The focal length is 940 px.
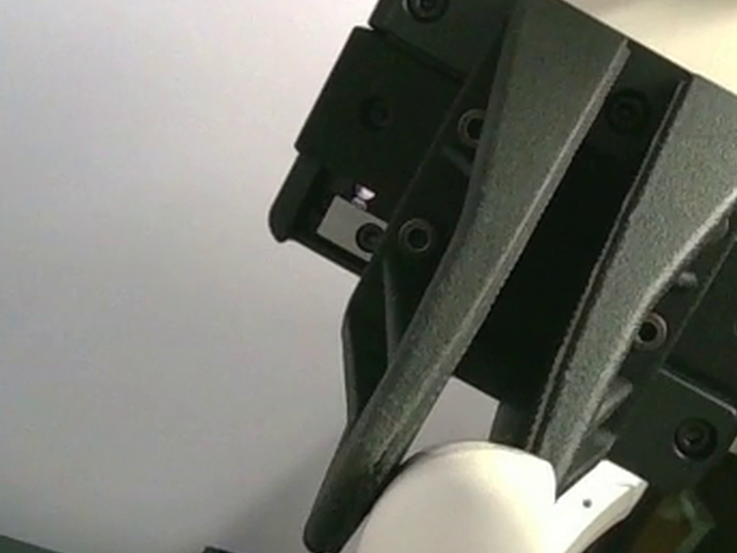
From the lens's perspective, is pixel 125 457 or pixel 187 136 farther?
pixel 125 457

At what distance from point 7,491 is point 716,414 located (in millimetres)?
633

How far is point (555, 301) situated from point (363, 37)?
0.197 ft

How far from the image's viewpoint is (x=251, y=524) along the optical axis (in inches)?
29.17

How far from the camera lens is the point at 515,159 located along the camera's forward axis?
0.414ft

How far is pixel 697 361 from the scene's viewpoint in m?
0.169

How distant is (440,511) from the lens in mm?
84

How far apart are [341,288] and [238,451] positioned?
0.143 m

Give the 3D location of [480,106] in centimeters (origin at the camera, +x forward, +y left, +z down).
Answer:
(15.7, -1.9, -2.9)

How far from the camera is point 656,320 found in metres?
0.158

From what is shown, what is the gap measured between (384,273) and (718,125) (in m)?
0.059

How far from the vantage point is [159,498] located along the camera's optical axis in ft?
2.374

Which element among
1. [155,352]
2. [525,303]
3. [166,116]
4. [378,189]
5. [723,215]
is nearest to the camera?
[723,215]

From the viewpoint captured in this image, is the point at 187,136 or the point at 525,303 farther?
the point at 187,136

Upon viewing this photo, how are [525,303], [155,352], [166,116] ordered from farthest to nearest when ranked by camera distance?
[155,352]
[166,116]
[525,303]

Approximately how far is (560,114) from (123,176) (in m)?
0.546

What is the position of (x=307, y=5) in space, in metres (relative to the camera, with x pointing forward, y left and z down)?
(0.617, 0.038, -0.177)

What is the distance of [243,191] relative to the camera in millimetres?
654

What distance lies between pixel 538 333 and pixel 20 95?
544 mm

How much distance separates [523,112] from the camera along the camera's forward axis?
0.429 feet

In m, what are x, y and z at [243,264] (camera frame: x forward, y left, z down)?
(0.670, 0.081, -0.009)

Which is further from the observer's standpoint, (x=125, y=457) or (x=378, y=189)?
(x=125, y=457)

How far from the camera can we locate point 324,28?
0.623 m
